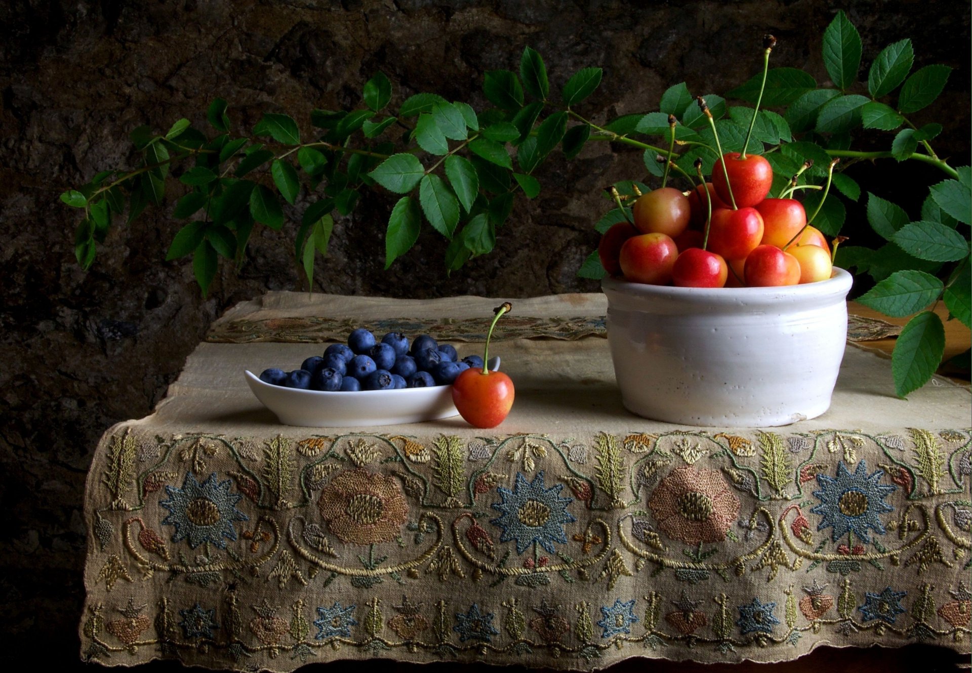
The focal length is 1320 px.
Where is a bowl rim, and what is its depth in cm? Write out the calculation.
Pixel: (733, 293)
Edges: (605, 291), (850, 289)
Span in pixels = sqrt((850 - 605)**2 + (291 - 289)**2) = 245 px
True span ~ 10.4 cm
Distance = focal length * true span / span in pixels = 1320 * 10.4 / 245 = 56.0 cm
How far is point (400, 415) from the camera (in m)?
0.586
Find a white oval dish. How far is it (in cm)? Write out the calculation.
Pixel: (356, 404)
Edges: (256, 398), (498, 369)
Span in pixels = sqrt((498 - 256)**2 + (398 - 369)**2) = 244 px
True span ~ 10.7 cm
Distance = focal length * true span / span in pixels = 1320 * 10.7 / 244 = 57.9 cm
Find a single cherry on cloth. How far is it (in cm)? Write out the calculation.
Pixel: (484, 388)
Edges: (477, 426), (503, 302)
Span in pixels = sqrt((503 - 477)**2 + (426 - 302)**2) = 127 px
True span ~ 5.5 cm
Distance = focal length * true span / span in pixels = 1320 * 5.5 / 127 = 57.2 cm
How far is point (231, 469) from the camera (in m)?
0.552
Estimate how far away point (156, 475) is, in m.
0.553
